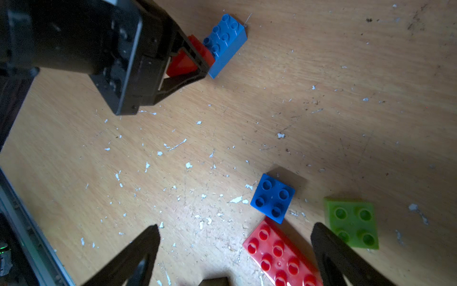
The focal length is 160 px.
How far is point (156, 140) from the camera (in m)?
0.227
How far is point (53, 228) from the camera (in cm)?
27.2
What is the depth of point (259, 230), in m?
0.147
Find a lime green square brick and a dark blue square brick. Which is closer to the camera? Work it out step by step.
Lime green square brick: pixel (351, 222), depth ≈ 12.6 cm
Dark blue square brick: pixel (272, 197), depth ≈ 14.7 cm
Compare the depths: 12.6 < 14.7
Closer to the camera: lime green square brick
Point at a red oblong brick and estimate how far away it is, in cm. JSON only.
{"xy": [282, 255], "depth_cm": 13.6}
